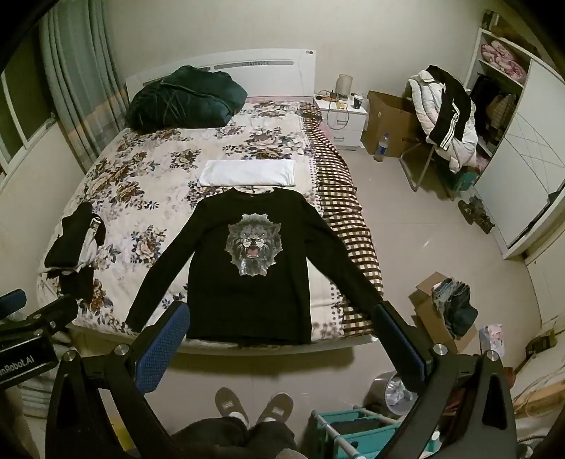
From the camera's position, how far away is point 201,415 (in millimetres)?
768

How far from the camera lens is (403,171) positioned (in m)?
1.839

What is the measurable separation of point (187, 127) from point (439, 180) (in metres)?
2.464

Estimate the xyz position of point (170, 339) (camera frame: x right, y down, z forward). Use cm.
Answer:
(-5.7, 5.2, 9.3)

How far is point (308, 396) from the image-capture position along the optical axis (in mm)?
859

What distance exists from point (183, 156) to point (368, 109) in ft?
5.779

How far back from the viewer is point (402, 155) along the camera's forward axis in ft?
6.094

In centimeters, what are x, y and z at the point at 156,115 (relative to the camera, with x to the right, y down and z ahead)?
(-86.5, -87.2, 115.0)

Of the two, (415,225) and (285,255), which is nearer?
(285,255)

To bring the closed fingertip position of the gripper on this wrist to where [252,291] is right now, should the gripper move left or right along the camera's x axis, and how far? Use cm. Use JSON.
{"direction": "left", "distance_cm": 9.0}

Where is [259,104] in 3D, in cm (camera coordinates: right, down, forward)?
(-17.2, -110.4, 150.6)

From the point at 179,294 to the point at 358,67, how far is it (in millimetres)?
2258

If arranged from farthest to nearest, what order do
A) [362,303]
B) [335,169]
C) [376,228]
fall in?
[376,228] > [335,169] > [362,303]

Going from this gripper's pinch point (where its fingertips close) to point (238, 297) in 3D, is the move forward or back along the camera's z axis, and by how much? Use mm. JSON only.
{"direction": "forward", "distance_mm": 547}

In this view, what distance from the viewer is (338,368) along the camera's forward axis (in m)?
0.944

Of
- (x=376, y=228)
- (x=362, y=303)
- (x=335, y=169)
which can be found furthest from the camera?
(x=376, y=228)

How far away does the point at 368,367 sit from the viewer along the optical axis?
3.080ft

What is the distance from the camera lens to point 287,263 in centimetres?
72.5

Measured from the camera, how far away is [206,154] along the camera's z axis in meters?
1.085

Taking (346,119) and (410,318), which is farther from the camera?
(346,119)

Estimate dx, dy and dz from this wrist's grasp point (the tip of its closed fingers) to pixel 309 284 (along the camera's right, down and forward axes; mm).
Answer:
(97, 109, 566)

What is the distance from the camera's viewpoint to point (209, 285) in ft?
2.261

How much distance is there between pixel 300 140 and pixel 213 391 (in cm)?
145.1

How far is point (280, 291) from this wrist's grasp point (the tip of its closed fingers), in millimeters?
568

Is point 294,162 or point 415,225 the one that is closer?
point 294,162

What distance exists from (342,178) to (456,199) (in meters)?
1.706

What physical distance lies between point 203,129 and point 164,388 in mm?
1598
